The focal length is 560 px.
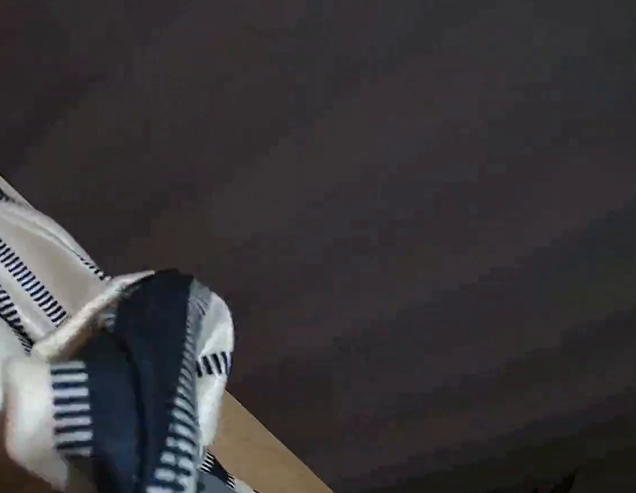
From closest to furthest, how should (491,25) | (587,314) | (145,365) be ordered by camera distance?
(145,365) < (491,25) < (587,314)

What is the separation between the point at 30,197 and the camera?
84.6 cm

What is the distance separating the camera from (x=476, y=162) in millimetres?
781

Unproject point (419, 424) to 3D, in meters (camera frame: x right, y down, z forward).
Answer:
(0.199, 0.327, 1.062)

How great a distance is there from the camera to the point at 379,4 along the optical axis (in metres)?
0.681

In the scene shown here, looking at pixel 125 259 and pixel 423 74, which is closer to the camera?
pixel 423 74

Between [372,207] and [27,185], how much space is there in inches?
21.33

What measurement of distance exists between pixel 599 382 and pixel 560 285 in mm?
224

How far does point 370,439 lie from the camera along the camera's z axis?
109.8 centimetres

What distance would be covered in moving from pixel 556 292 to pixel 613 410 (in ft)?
0.960

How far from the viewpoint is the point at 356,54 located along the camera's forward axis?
0.714 m

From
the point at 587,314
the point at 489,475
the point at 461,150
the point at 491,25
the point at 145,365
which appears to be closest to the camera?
the point at 145,365

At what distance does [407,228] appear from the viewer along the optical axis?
2.756ft

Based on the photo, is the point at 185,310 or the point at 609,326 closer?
the point at 185,310

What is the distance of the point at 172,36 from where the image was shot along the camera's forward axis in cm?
70.5

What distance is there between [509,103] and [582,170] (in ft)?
0.451

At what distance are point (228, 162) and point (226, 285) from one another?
0.223m

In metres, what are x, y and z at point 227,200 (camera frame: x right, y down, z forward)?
(-0.127, -0.072, 0.832)

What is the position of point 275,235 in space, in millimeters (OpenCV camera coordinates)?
(-57, -20, 860)

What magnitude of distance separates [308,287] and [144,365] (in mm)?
810

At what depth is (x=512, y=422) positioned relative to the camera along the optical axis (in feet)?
3.404

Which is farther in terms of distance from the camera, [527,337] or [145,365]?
[527,337]

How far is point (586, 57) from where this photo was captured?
27.54 inches
